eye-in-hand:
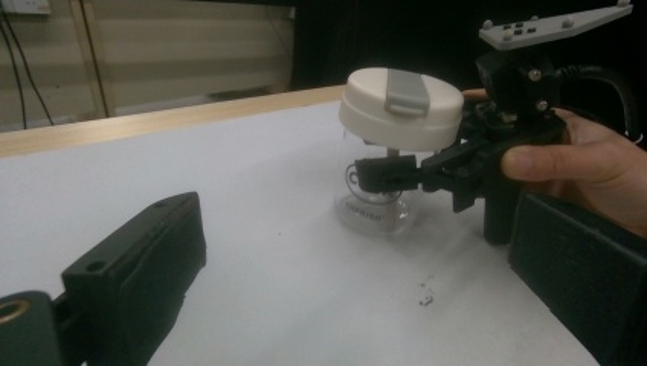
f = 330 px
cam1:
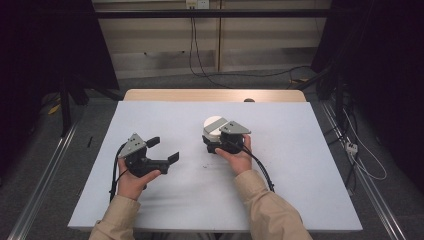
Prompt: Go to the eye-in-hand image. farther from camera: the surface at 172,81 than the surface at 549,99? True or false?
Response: True

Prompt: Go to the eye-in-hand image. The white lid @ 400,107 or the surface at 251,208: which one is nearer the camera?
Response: Going with the white lid @ 400,107.

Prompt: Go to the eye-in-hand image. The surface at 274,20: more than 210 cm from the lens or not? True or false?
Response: False

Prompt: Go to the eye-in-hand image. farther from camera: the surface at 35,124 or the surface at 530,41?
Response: The surface at 35,124 is farther.

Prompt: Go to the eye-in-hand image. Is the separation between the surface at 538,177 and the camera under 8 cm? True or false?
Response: False

